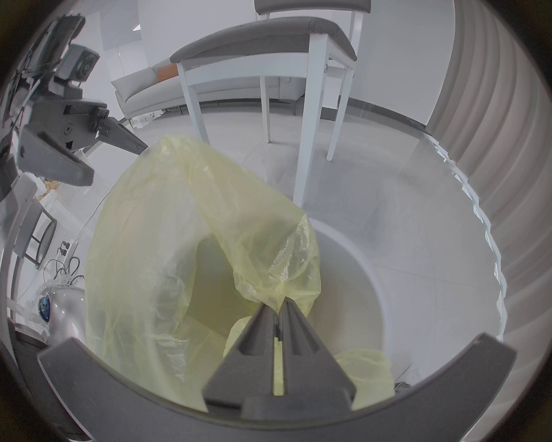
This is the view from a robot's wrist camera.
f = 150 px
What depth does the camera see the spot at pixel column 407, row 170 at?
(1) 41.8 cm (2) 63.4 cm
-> (2) 63.4 cm
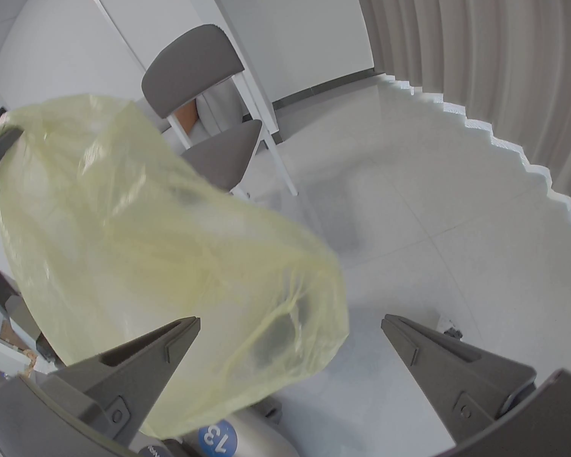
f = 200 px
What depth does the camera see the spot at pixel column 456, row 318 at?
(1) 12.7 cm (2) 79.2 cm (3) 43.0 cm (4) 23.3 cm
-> (3) 43.0 cm
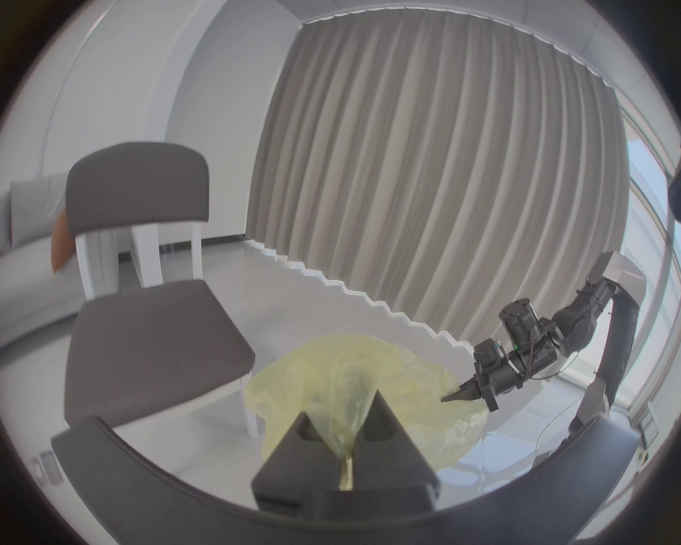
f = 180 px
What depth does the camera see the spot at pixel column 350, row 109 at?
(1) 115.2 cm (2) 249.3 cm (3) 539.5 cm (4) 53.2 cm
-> (1) 115.2 cm
